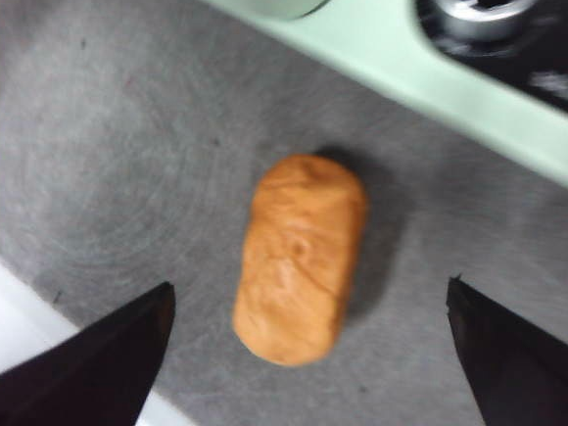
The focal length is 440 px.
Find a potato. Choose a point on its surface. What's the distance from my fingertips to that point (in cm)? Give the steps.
Where the fingertips would meet: pixel (314, 295), depth ≈ 12.3 cm
Potato: pixel (301, 259), depth ≈ 18.0 cm
Ahead = object depth − fingertip depth = 18.0 − 12.3 = 5.7 cm
Right of the fingertips ≈ -0.5 cm
Down from the fingertips ≈ -0.1 cm
Straight-line distance = √(ahead² + right² + down²) = √(5.7² + (-0.5)² + (-0.1)²) = 5.7 cm
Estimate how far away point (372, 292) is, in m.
0.219
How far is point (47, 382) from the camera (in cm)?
7.5
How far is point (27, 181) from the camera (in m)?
0.284
